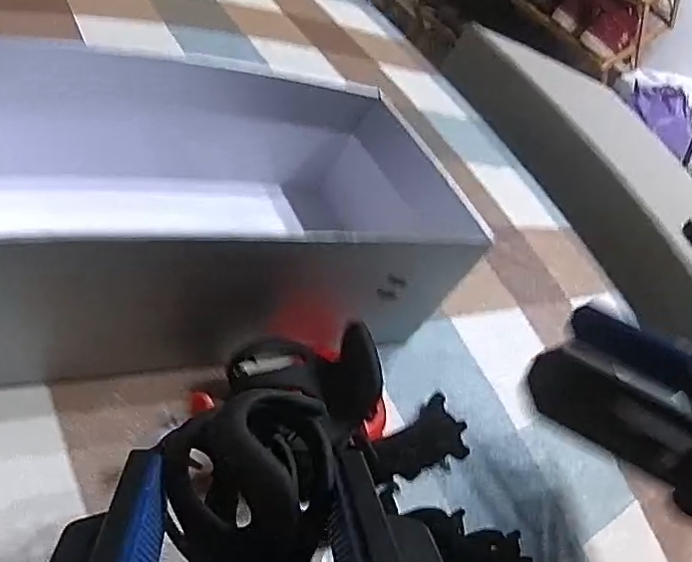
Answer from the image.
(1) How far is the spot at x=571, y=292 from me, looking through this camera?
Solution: 39.1cm
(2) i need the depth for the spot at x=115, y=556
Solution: 7.7cm
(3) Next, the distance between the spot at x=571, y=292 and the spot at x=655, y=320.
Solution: 11.6cm
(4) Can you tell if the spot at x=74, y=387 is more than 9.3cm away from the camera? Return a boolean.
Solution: true
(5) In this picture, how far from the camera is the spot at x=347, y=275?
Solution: 20.1cm
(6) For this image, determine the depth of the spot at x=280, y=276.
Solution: 18.2cm
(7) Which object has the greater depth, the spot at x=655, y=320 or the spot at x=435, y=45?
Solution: the spot at x=435, y=45
